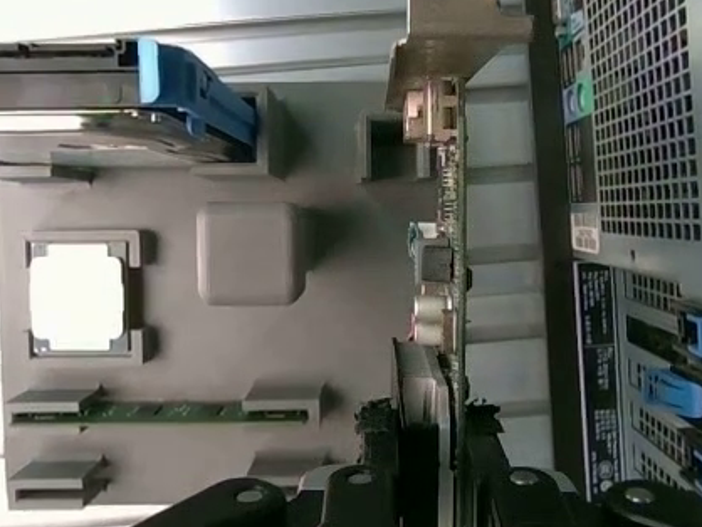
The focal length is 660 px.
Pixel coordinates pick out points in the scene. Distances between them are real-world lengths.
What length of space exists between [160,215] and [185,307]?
47 mm

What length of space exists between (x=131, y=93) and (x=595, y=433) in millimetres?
256

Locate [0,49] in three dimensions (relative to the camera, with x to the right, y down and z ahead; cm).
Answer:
(-9.2, -5.6, 17.6)

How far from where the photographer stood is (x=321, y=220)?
12.79 inches

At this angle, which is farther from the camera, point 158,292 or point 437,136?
point 158,292

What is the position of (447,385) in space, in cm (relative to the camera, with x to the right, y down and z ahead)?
(2.1, 2.6, 14.3)

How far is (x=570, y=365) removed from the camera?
0.31 meters

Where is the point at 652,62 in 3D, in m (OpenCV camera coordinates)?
(0.099, -0.066, 0.208)

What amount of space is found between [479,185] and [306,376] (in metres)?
0.13

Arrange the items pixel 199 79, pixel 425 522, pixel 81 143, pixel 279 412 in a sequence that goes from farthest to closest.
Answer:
pixel 279 412
pixel 81 143
pixel 199 79
pixel 425 522

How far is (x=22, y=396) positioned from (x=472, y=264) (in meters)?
0.22

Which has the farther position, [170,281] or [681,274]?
[170,281]

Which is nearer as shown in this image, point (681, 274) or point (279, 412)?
point (681, 274)

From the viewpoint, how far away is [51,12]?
12.93 inches

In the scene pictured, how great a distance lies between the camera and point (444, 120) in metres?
0.14

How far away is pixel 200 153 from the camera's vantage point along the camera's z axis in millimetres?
252

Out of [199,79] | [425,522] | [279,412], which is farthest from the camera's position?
[279,412]

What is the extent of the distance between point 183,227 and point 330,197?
0.07 meters

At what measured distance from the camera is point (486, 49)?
0.12m

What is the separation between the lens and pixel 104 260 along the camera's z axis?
31.5 centimetres

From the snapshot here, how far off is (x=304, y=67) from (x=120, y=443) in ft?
0.68

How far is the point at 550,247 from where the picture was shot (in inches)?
12.23

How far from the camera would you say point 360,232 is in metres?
0.33
